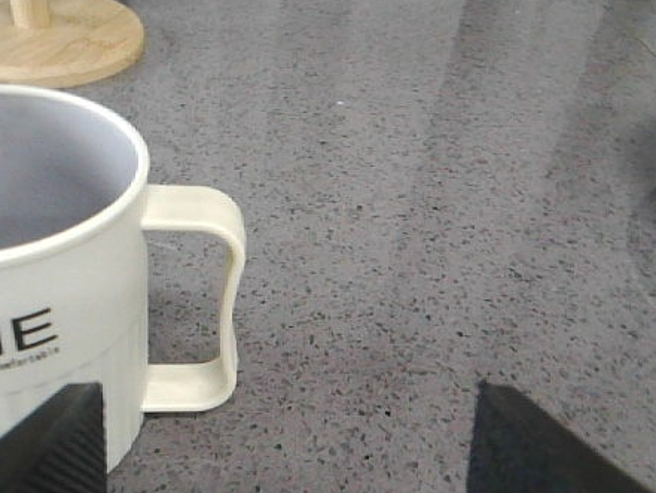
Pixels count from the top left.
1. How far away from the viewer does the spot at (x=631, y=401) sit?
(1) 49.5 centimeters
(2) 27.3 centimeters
2
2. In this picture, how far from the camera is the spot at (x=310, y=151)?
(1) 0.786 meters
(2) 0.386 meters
2
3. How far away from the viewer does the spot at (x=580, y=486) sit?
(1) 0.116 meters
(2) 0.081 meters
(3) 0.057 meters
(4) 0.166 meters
2
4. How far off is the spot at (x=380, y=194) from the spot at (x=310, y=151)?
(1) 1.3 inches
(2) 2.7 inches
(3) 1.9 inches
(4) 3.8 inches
3
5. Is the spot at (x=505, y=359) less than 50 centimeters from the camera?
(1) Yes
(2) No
1
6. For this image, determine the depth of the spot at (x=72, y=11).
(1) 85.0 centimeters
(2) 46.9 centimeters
2
